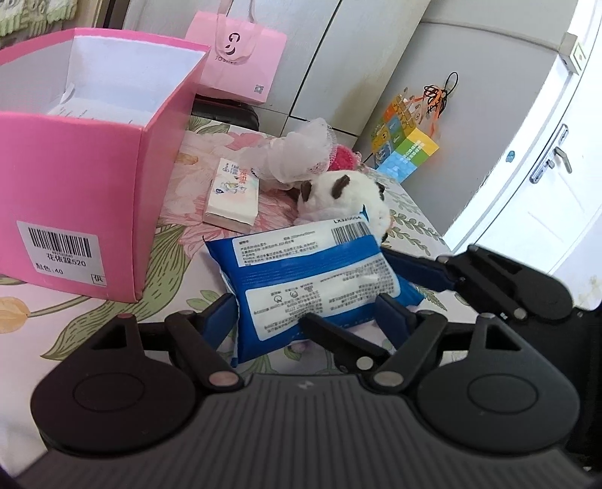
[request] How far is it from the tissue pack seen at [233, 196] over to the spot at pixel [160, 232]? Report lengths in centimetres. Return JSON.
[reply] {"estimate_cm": 6.8}
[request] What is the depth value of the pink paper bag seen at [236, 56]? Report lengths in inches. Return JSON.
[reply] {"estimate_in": 28.6}
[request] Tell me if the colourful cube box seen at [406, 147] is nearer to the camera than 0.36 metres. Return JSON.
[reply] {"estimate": false}
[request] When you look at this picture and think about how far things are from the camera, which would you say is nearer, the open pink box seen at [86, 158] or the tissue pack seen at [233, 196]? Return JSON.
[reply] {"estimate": "open pink box"}
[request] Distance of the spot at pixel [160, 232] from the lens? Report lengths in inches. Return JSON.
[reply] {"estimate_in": 7.6}
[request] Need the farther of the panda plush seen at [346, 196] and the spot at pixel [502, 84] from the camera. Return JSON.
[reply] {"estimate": "spot at pixel [502, 84]"}
